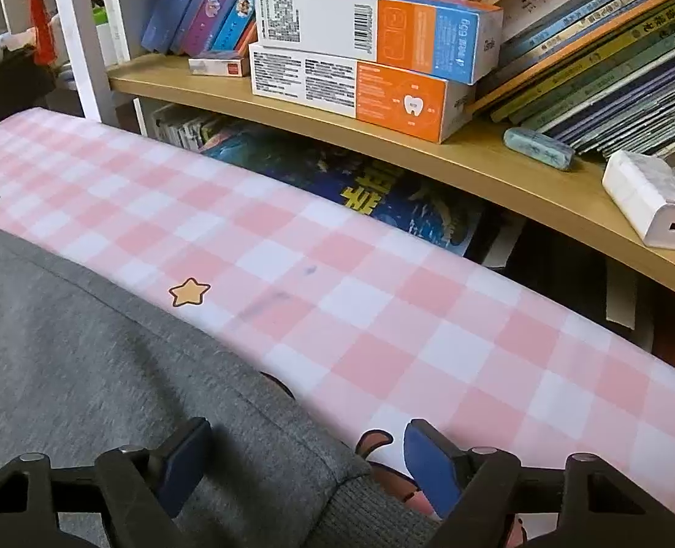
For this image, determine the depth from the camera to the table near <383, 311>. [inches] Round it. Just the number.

8

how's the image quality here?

decently lit but a bit soft

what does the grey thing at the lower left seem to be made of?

it looks like soft knitted fabric, like a sweatshirt.

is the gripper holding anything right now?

no, its jaws are open with nothing gripped between them.

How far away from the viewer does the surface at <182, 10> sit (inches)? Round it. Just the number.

15

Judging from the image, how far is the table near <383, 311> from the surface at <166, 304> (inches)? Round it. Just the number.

4

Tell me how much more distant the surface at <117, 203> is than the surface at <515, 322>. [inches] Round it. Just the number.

3

